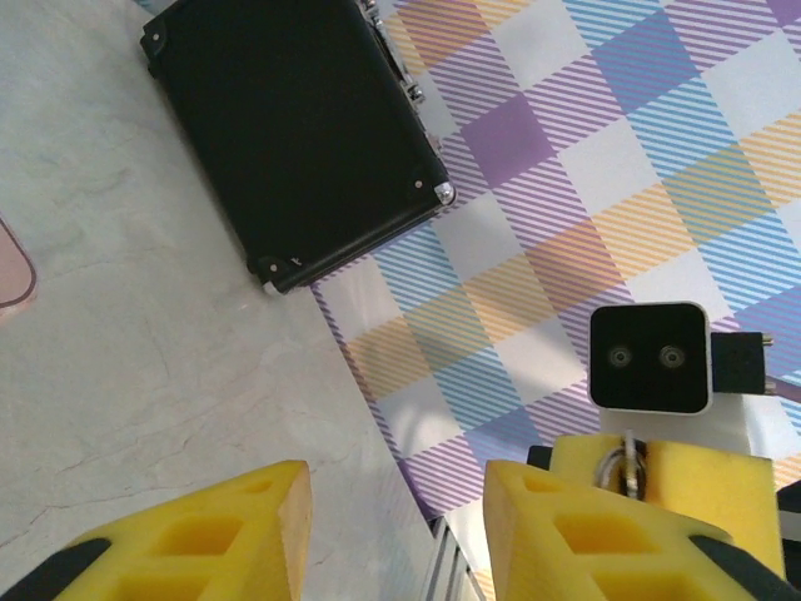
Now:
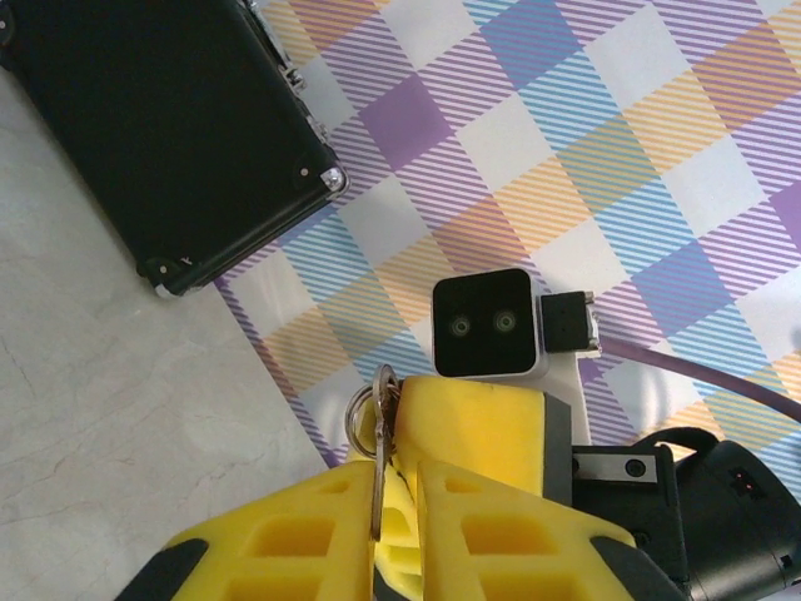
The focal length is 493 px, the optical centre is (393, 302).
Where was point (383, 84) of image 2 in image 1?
[488, 102]
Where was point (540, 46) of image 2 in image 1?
[653, 71]
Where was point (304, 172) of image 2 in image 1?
[418, 184]
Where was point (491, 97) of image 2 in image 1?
[597, 119]
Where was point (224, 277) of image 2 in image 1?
[319, 280]
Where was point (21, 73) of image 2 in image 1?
[167, 80]
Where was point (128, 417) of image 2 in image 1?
[239, 405]
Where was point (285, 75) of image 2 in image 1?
[406, 90]
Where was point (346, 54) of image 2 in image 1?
[453, 72]
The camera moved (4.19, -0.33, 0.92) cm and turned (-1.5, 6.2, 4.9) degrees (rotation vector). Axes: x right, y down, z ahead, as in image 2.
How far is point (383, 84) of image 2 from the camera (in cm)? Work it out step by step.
In image 1: (488, 102)
Lens distortion: small
With the camera's turn undone = (488, 102) rotated by (1.5, -6.2, -4.9) degrees = (417, 84)
Shift in x = 417 - 383 = 34 px
Pixels from centre = 417 - 393 = 24 px
Depth = (focal length * move right - pixels from centre * move ahead) / shift = (493 * 4.19 - 24 * 0.92) / 34 = (2065.67 - 22.08) / 34 = 2043.59 / 34 = 60.1 cm
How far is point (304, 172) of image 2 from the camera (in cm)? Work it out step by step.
In image 1: (418, 184)
Lens distortion: small
With the camera's turn undone = (418, 184) rotated by (1.5, -6.2, -4.9) degrees = (354, 171)
Shift in x = 354 - 304 = 50 px
Pixels from centre = 354 - 393 = -39 px
Depth = (focal length * move right - pixels from centre * move ahead) / shift = (493 * 4.19 - (-39) * 0.92) / 50 = (2065.67 - (-35.88)) / 50 = 2101.55 / 50 = 42.0 cm
